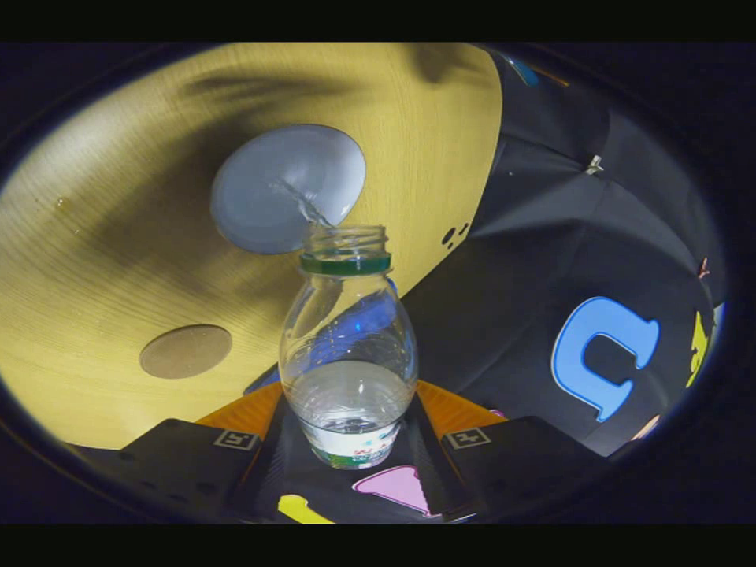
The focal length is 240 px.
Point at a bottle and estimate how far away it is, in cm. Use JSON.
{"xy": [349, 349], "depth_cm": 9.1}
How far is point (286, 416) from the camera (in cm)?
10.1
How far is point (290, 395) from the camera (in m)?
0.103
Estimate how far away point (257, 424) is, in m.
0.086
